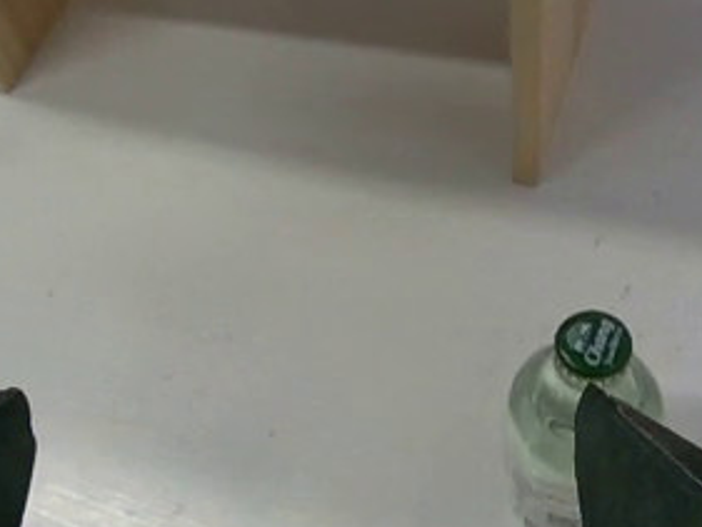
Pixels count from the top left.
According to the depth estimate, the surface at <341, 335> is 560 mm from the camera.
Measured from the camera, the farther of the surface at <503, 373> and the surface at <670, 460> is the surface at <503, 373>.
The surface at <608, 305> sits 544 mm from the camera.
